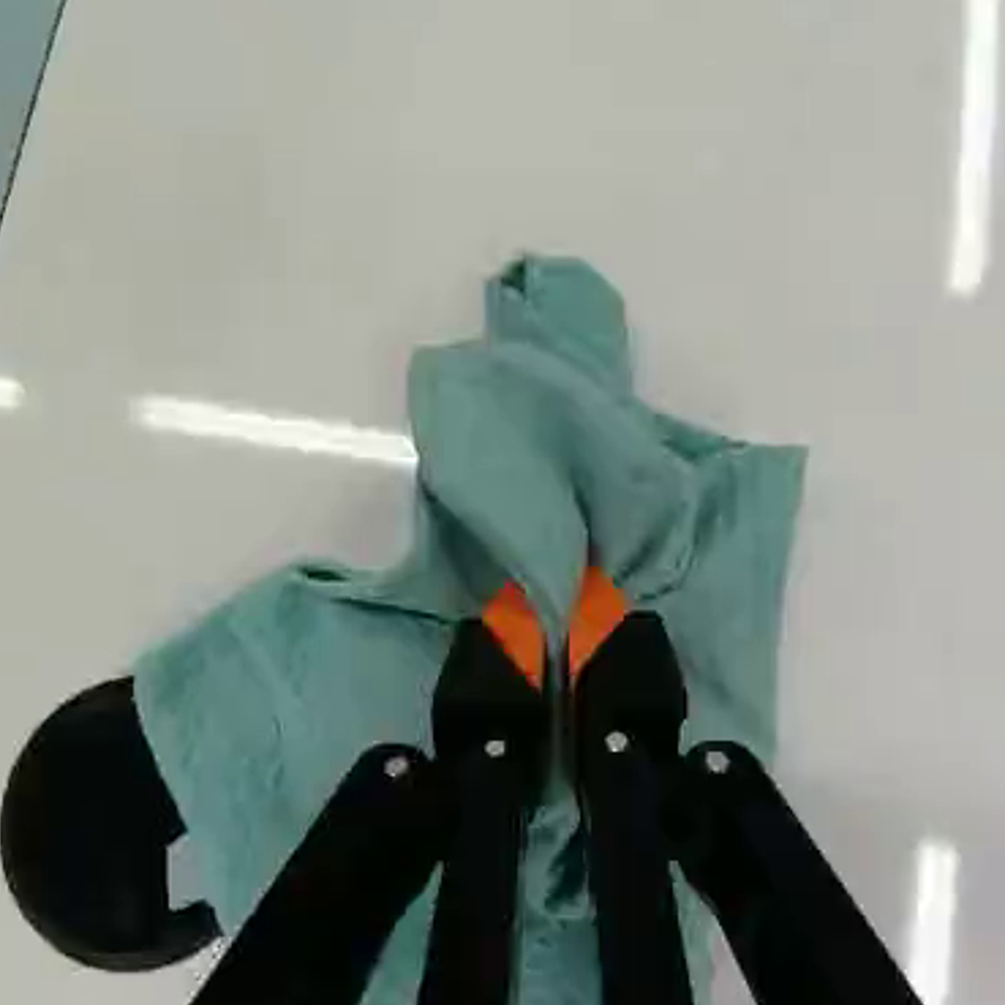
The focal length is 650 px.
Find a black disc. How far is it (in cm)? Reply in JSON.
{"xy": [80, 823], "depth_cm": 19.9}
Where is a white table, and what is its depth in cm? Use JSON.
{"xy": [744, 53], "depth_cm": 24.6}
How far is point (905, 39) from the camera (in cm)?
24.6
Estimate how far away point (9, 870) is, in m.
0.197
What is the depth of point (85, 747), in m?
0.204
